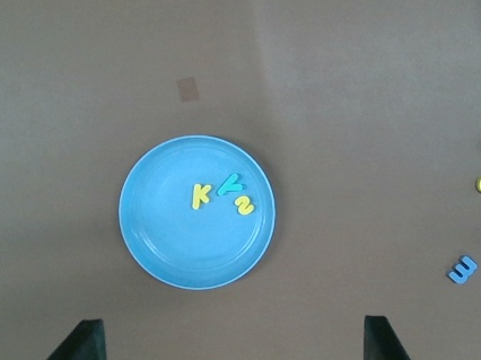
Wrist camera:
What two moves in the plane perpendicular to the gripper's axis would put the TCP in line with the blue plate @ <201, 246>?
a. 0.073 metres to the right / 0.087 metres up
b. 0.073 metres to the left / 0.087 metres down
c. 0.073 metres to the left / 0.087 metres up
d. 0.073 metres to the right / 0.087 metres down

b

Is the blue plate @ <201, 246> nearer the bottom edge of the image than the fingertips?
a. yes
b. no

b

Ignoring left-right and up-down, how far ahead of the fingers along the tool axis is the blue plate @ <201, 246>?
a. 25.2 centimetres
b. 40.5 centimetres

b

